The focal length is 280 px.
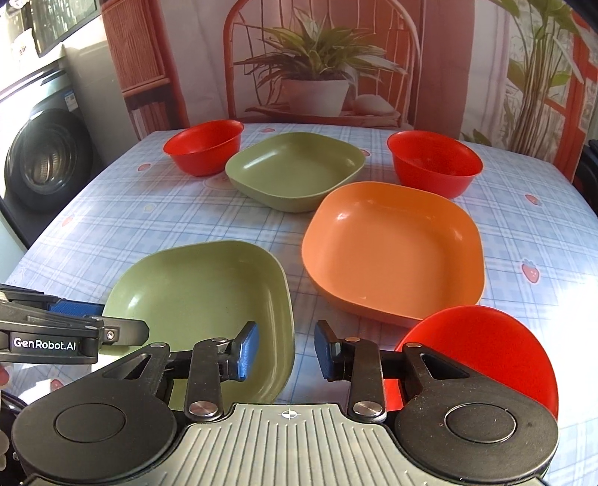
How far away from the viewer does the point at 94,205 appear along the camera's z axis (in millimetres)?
361

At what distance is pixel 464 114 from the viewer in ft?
1.488

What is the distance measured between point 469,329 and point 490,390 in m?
0.102

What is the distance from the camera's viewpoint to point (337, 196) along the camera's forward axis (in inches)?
9.98

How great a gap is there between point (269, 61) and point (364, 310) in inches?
21.39

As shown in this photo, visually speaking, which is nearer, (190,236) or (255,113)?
(190,236)

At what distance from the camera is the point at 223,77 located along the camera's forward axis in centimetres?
51.6

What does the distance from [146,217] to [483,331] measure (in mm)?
357

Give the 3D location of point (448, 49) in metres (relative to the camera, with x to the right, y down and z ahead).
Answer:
(0.317, -0.414, 0.357)

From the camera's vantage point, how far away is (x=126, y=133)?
1083 millimetres

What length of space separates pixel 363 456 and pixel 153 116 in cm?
79.1

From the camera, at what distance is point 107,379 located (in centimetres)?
6.1

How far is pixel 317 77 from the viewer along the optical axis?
18.85 inches

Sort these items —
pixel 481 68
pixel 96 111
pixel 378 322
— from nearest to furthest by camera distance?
1. pixel 378 322
2. pixel 481 68
3. pixel 96 111

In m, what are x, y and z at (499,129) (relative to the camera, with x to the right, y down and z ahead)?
(0.480, -0.296, 0.441)

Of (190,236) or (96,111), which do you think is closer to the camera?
(190,236)

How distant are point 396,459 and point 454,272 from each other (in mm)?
206

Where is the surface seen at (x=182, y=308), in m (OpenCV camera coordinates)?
(-0.075, 0.034, 0.191)

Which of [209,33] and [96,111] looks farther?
[96,111]

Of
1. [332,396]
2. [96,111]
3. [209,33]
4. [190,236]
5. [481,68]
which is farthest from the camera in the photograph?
[96,111]

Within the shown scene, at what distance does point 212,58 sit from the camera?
1.579ft

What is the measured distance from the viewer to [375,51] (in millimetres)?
412

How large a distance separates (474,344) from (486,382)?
3.97 inches
